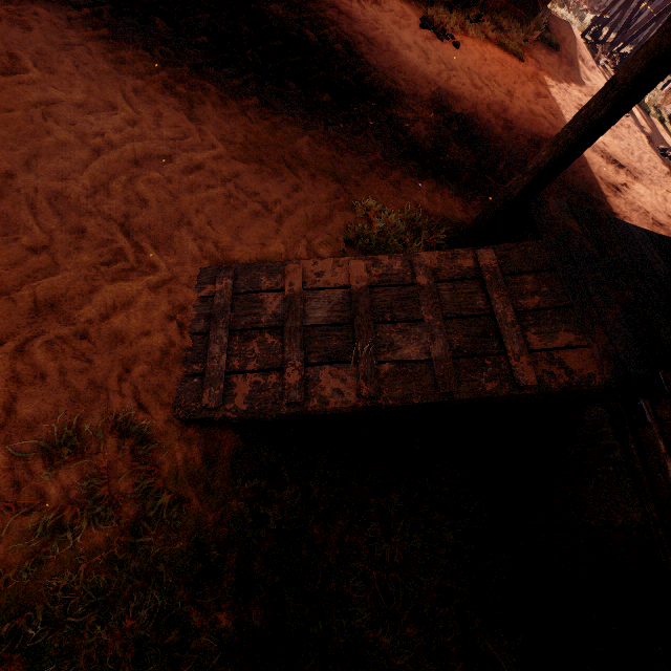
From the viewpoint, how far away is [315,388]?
194cm

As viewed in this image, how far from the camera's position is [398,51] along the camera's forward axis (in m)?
5.32

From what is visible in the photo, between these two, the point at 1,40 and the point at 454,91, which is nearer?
the point at 1,40

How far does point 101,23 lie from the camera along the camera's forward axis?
10.3 feet

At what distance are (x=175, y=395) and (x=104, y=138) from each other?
2.11 meters

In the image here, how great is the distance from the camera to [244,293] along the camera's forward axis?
2.27 metres

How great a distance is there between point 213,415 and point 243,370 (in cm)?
30

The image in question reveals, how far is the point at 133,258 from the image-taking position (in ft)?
7.26

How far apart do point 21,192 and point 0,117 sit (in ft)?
2.25

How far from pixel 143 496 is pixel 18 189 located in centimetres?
210

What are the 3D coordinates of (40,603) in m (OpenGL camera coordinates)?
(-1.24, -1.13, -1.41)

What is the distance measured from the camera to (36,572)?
1.44 metres

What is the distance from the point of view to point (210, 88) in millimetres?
3254

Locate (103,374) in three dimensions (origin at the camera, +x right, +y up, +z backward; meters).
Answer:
(-1.29, -0.22, -1.87)

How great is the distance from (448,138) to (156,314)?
4.48 metres

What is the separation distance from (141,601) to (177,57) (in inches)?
173

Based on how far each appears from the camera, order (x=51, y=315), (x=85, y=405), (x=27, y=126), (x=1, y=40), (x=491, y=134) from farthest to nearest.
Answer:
(x=491, y=134), (x=1, y=40), (x=27, y=126), (x=51, y=315), (x=85, y=405)

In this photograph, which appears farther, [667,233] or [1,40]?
[667,233]

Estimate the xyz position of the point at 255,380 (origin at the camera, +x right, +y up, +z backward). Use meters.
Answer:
(-0.47, -0.26, -1.98)

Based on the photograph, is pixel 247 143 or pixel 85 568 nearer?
pixel 85 568

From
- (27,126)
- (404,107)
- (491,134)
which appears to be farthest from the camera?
(491,134)

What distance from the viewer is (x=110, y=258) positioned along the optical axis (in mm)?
2172

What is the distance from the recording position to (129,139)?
2662 mm
